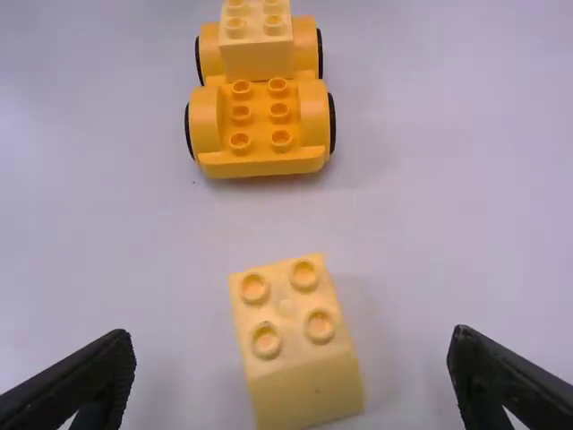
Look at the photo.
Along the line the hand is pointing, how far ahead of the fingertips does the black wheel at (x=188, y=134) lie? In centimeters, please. 7.2 cm
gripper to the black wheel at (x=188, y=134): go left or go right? Left
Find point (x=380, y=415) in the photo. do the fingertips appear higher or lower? Higher
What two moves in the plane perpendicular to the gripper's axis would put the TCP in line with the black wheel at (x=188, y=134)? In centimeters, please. Left 4.1 cm, up 4.1 cm
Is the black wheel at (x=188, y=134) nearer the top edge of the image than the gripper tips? Yes
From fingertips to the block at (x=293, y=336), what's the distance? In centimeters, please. 0.3 cm
